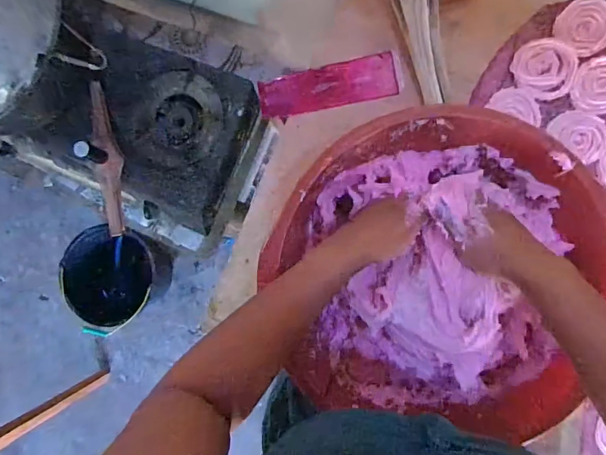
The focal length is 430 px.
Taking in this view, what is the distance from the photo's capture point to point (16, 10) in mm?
877

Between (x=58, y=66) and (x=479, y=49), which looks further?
(x=58, y=66)

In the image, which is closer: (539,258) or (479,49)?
(539,258)

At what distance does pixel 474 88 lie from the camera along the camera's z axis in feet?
1.973

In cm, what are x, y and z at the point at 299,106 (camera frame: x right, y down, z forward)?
(-0.4, -16.8, 62.3)

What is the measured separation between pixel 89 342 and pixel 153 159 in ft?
4.161

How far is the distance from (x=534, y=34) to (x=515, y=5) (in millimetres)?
46

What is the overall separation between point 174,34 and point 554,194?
112.6 cm

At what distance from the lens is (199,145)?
1055mm

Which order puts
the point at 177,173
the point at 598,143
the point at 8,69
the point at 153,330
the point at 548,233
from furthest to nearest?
the point at 153,330, the point at 177,173, the point at 8,69, the point at 598,143, the point at 548,233

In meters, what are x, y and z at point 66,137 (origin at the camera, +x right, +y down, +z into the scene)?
(-0.559, -0.209, 1.050)

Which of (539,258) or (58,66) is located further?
(58,66)

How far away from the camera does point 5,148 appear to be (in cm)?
116.9

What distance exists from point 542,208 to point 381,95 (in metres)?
0.261

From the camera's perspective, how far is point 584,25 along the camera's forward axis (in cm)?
58.3

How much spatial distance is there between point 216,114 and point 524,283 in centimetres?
85.7

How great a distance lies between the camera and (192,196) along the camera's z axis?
1067 mm

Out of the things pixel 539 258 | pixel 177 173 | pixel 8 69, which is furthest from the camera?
pixel 177 173

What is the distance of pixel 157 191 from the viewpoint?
43.07 inches

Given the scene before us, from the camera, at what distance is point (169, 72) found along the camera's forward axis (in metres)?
1.084

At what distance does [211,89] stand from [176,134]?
13.9cm

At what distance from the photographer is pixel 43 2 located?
0.897 meters

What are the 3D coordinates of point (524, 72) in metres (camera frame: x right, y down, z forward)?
(0.301, -0.207, 0.590)
